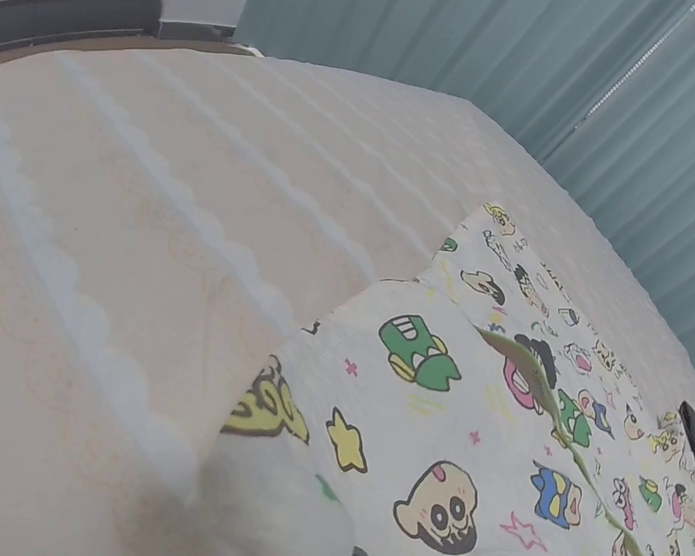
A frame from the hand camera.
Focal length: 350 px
| the spot at pixel (67, 252) range from camera | 5 inches |
| distance between the spot at pixel (506, 256) and the spot at pixel (58, 517) | 15 inches |
| the spot at pixel (338, 37) observed depth | 63 inches |
| estimated 3D distance, the spot at pixel (338, 37) to the spot at pixel (82, 377) | 75 inches |
| camera-to-spot at pixel (610, 93) distance | 44 inches |
| the spot at pixel (506, 256) z-depth | 14 inches |
| camera-to-spot at pixel (82, 377) distance | 4 inches |
